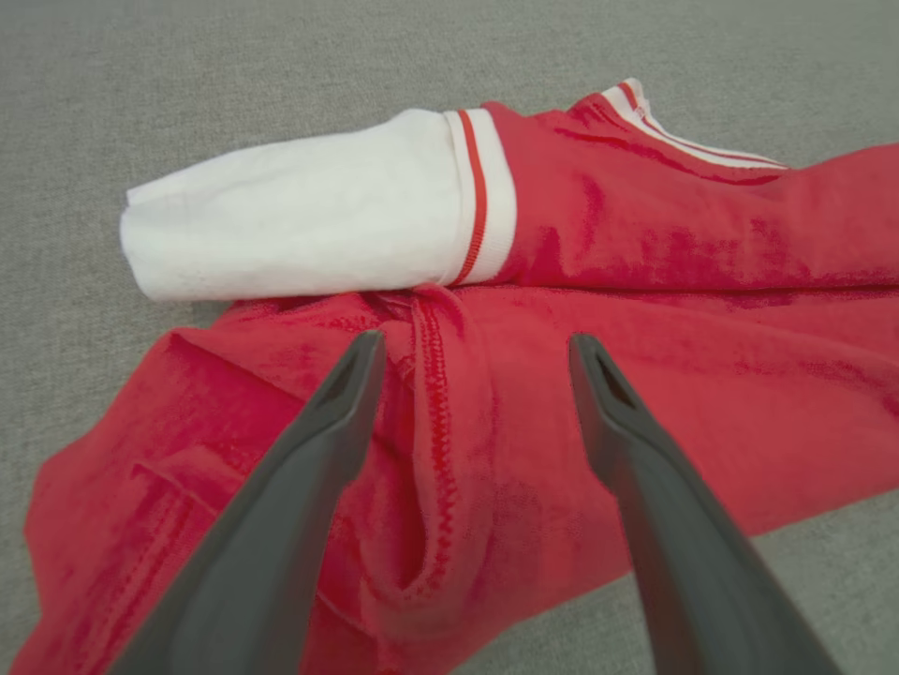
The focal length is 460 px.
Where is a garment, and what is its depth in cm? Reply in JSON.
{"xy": [818, 307], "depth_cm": 17.4}
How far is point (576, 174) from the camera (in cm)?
16.3
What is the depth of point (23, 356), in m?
0.138
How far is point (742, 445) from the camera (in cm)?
14.5
